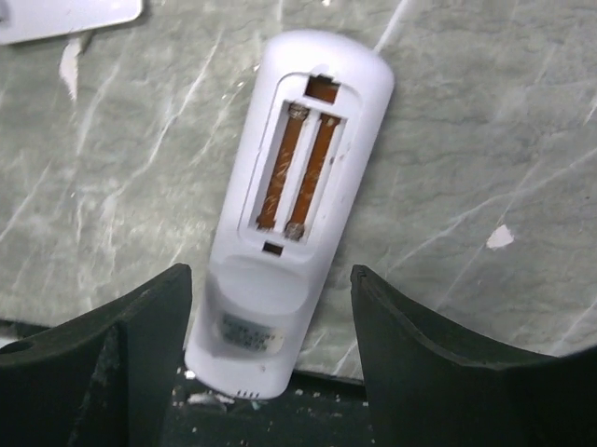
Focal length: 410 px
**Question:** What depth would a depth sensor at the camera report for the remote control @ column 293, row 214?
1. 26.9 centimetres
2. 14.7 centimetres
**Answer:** 2.

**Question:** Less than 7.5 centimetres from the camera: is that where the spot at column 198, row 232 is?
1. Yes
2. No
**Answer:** 2.

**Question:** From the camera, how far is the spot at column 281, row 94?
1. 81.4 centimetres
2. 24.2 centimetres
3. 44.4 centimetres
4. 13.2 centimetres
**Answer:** 4.

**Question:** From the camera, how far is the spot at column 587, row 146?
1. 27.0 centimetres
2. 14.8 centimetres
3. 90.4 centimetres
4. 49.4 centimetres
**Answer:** 2.

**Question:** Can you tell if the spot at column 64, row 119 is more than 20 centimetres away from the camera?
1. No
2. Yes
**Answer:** 1.

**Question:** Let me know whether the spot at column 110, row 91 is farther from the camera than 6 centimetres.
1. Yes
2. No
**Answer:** 1.

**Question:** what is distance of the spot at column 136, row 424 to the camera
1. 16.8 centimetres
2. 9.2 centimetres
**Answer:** 2.

